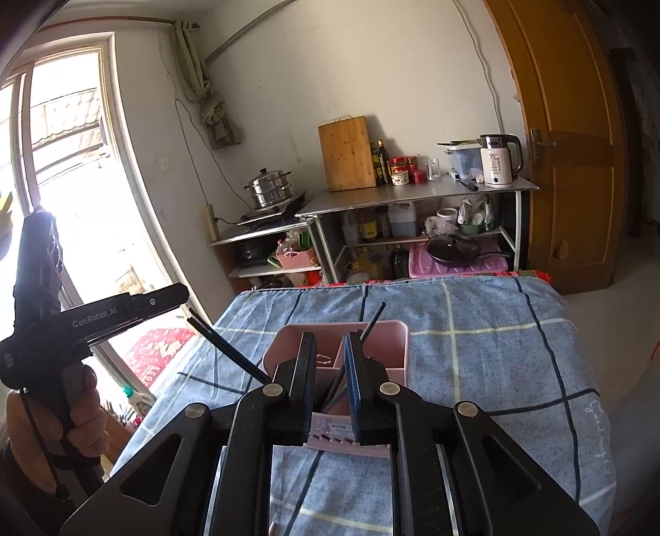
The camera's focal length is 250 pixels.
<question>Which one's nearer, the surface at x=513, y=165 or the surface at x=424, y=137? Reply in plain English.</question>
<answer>When the surface at x=513, y=165 and the surface at x=424, y=137 are compared by distance to the camera, the closer is the surface at x=513, y=165.</answer>
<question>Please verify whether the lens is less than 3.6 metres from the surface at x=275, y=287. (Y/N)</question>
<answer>Y</answer>
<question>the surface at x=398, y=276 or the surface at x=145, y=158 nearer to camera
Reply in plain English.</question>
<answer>Looking at the surface at x=398, y=276 and the surface at x=145, y=158, the camera sits closer to the surface at x=145, y=158.</answer>
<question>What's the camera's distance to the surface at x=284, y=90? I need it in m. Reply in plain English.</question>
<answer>The surface at x=284, y=90 is at a depth of 1.31 metres.</answer>
